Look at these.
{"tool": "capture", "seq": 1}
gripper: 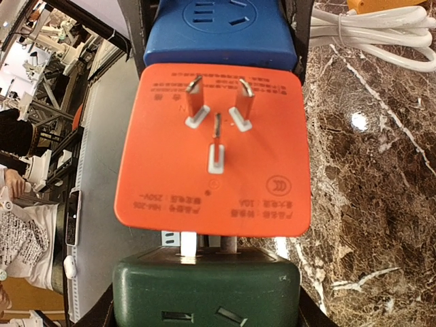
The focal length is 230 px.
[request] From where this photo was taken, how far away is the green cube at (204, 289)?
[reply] Approximately 0.055m.
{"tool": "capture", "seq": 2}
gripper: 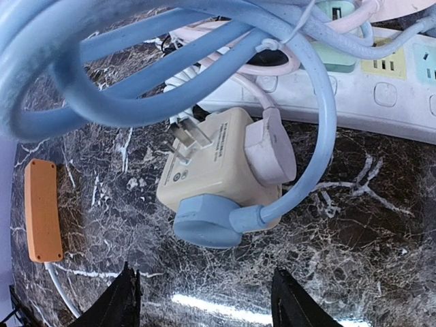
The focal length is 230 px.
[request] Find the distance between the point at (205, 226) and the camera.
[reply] Approximately 0.109m.
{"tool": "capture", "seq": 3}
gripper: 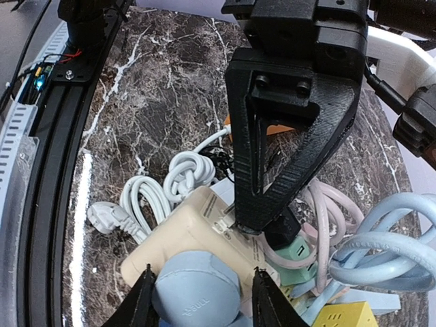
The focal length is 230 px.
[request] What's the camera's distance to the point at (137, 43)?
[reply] Approximately 0.363m.
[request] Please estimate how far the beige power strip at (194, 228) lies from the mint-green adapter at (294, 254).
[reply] Approximately 0.127m.
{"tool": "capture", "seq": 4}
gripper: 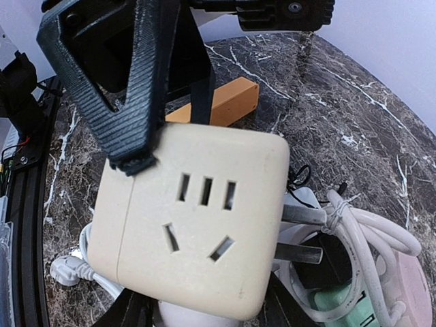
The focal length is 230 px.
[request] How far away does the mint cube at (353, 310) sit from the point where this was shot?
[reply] Approximately 0.106m.
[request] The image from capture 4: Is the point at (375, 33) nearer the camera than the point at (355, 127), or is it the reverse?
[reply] The point at (355, 127).
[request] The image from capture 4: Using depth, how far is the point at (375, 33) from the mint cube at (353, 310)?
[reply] Approximately 0.604m.
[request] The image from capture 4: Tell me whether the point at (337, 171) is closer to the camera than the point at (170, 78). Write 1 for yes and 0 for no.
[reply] 0
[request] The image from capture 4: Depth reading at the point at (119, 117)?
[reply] Approximately 0.063m.
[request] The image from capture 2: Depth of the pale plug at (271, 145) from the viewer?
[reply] Approximately 0.106m.
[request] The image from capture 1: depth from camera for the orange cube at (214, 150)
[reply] Approximately 0.067m.
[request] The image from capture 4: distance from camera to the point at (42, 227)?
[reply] Approximately 0.246m.
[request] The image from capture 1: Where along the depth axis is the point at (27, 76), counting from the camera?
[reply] Approximately 2.518m.
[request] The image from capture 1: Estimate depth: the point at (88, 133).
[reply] Approximately 0.636m.
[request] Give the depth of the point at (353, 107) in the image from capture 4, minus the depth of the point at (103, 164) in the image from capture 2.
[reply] 0.098m.
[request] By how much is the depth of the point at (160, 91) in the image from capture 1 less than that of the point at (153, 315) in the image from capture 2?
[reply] 0.128m.
